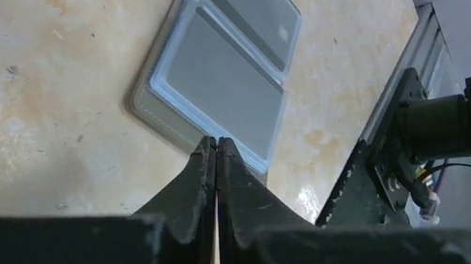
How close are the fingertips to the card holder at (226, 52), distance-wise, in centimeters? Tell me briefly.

9.7 cm away.

